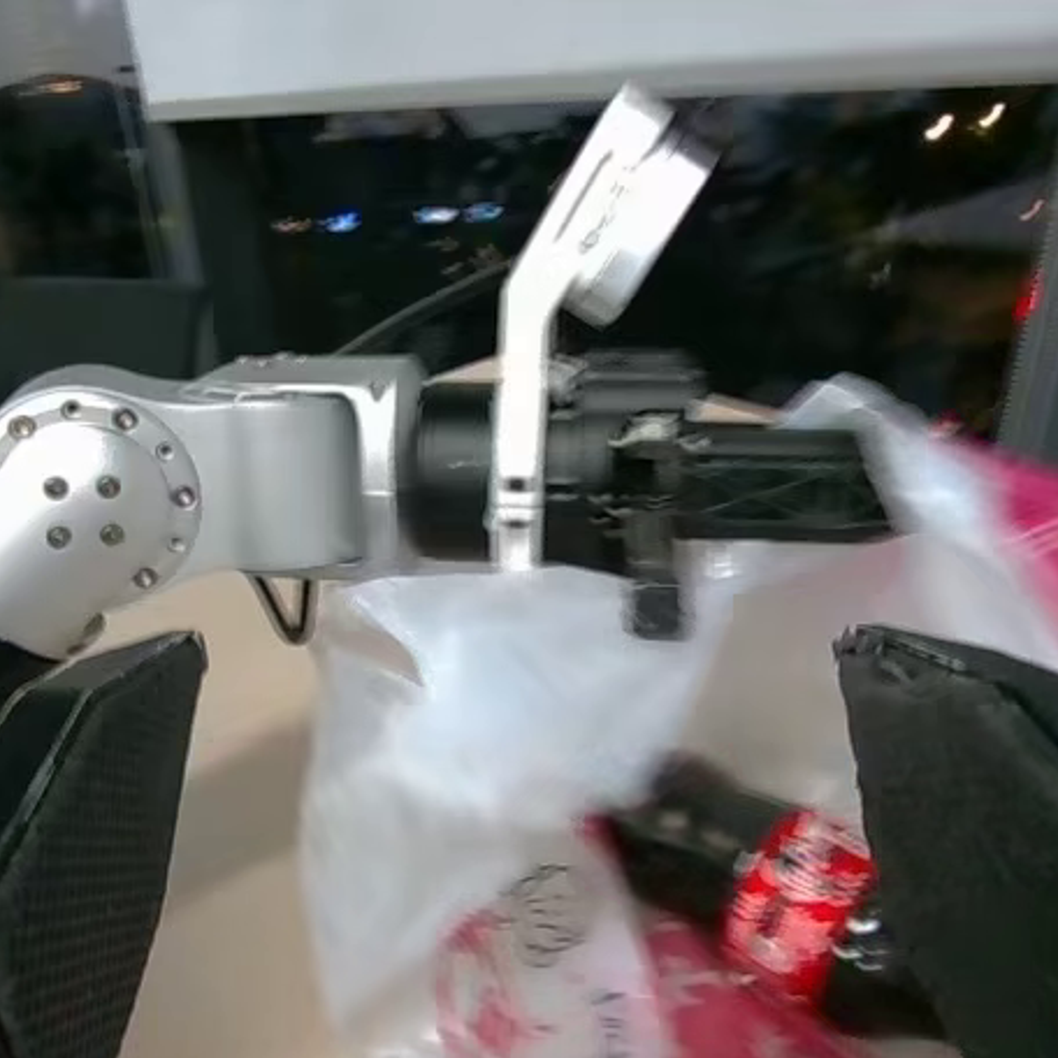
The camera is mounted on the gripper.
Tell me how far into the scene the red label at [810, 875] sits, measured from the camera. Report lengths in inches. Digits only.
10.3

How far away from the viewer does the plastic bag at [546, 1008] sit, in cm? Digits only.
27.5

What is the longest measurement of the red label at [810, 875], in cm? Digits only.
5.1

